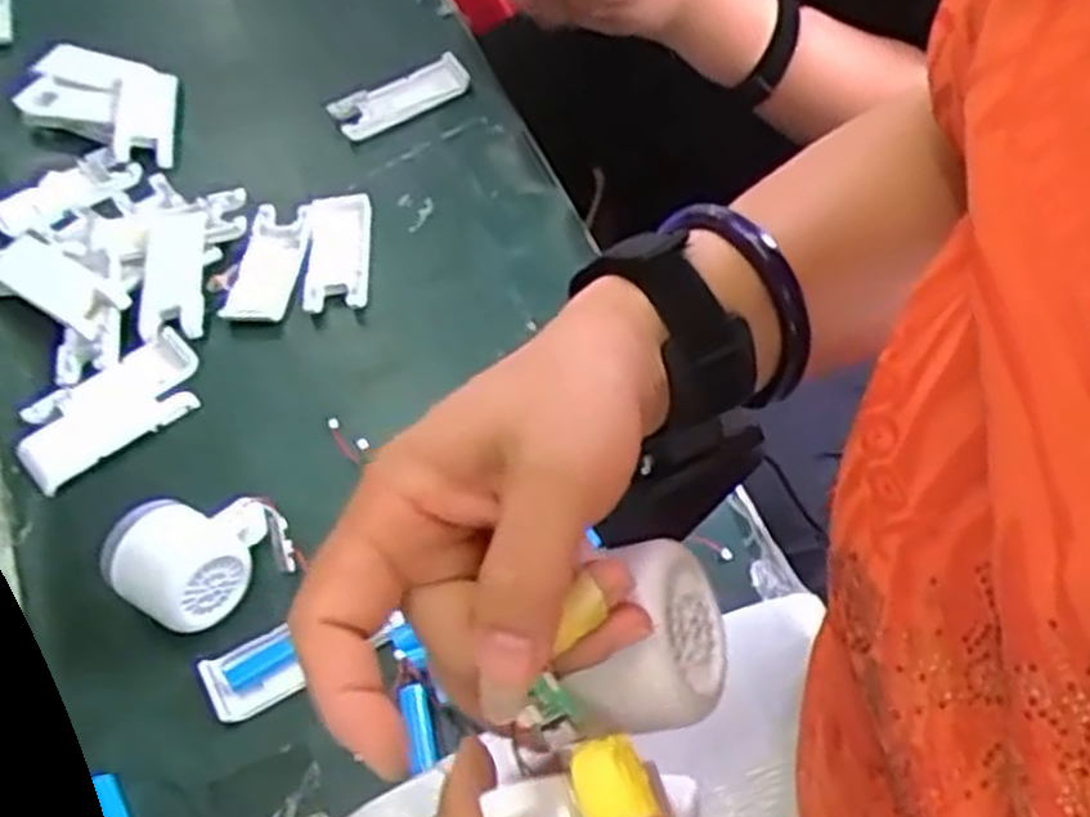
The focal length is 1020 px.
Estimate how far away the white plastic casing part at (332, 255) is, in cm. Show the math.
Edge pixels: (324, 198), (319, 315)
Actual size: about 8.1 cm
Apparent size = sqrt((324 - 319)^2 + (315 - 198)^2) = 117 px
Distance from the camera = focal length * actual size / apparent size = 1020 * 8.1 / 117 = 70.6 cm
